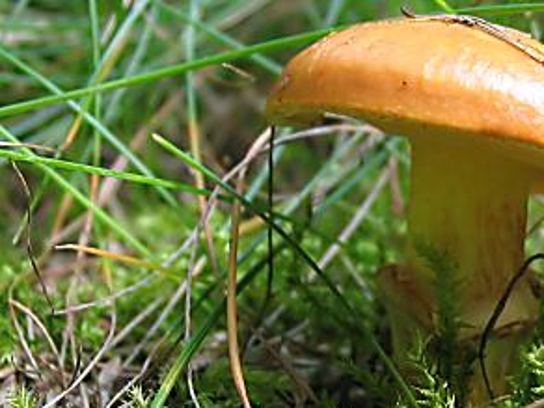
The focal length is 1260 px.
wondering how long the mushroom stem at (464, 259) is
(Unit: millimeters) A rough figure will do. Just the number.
49
